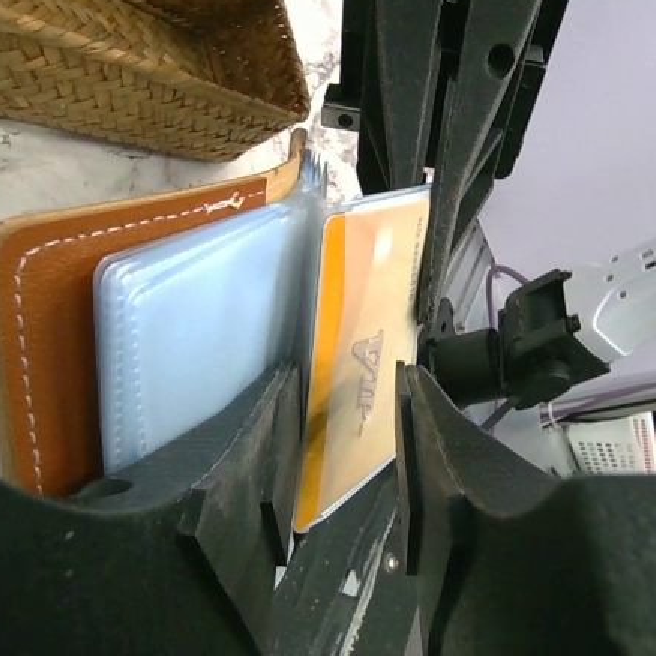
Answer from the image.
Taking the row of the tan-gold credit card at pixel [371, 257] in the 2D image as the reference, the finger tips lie below it.
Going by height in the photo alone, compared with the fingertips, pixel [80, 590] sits lower.
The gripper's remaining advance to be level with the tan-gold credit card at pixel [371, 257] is 2.3 cm.
